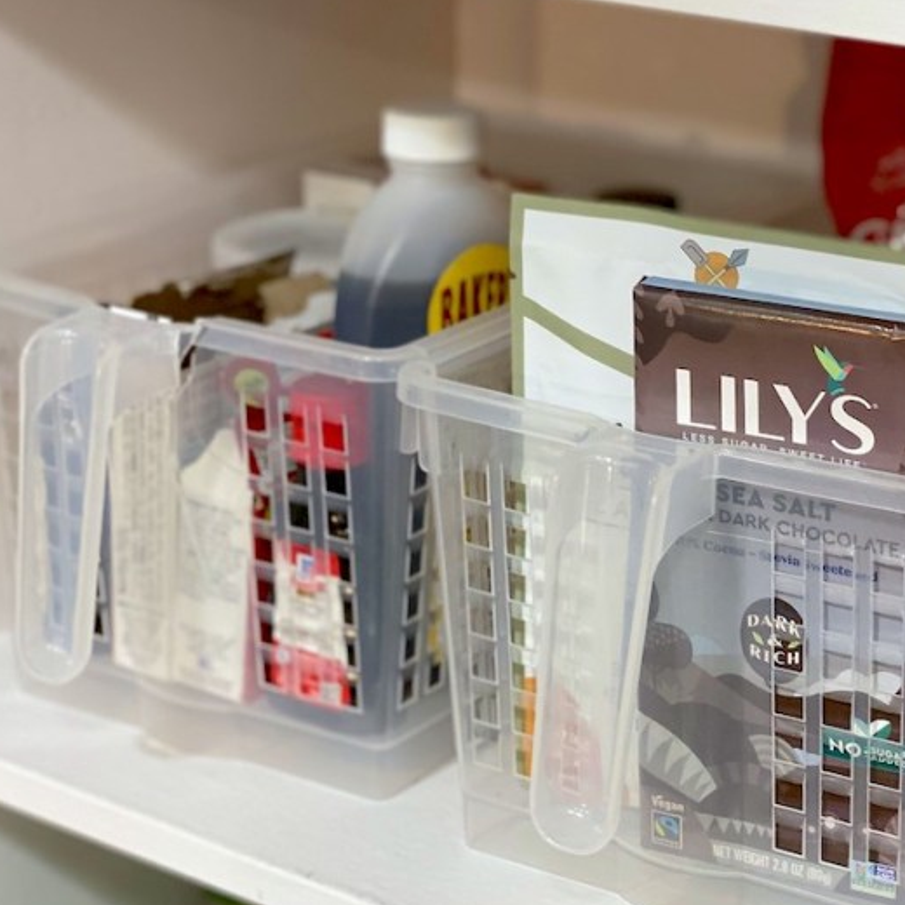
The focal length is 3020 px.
**Depth estimate for the clear plastic storage bin at pixel (731, 674), please.
Options: 2.307 m | 3.972 m | 1.341 m | 0.779 m**
0.779 m

**Distance of the brown chocolate wrapper at pixel (789, 376) relative to the plastic bin handle at pixel (601, 625)?
Options: 0.051 m | 0.143 m | 0.030 m | 0.085 m**
0.085 m

**Give the depth of the surface at (201, 563) relative to the camera.
Options: 0.876 m | 3.091 m | 1.645 m | 5.809 m**
0.876 m

